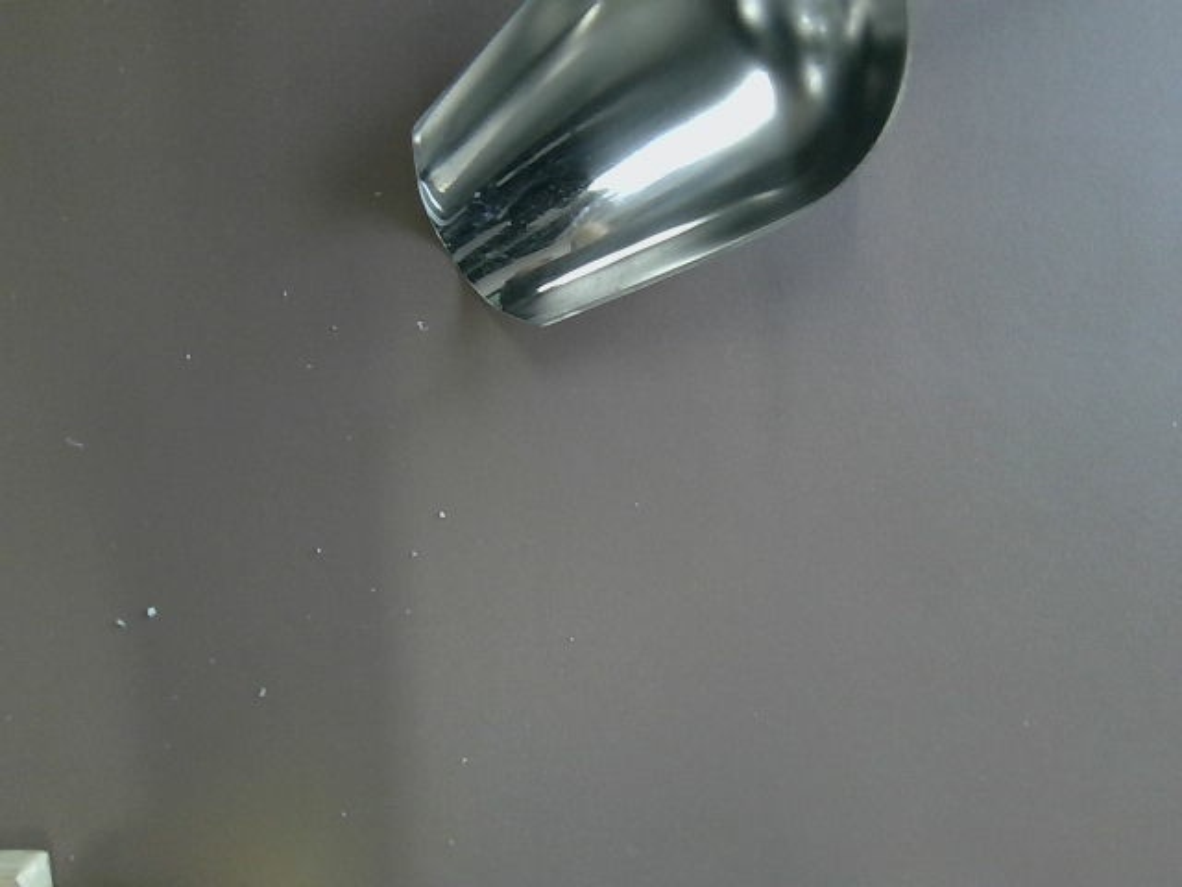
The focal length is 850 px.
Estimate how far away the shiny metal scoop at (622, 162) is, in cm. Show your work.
True span ~ 12.8 cm
Endpoints: (416, 162), (857, 162)
Span in the image = 857 - 416 = 441 px
Distance from the camera = focal length * true span / span in the image = 850 * 12.8 / 441 = 24.7 cm
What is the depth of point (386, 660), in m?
0.29
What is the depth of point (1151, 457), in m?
0.29
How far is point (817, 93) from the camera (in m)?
0.25
